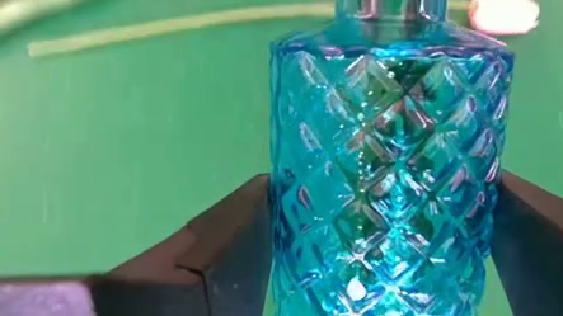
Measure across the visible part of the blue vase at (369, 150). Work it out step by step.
Physical size ≈ 5.0 cm
Edges: (272, 150), (501, 150)
Apparent size = 501 − 272 = 229 px
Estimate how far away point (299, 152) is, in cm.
8.5
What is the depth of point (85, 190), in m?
0.22
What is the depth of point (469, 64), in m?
0.08
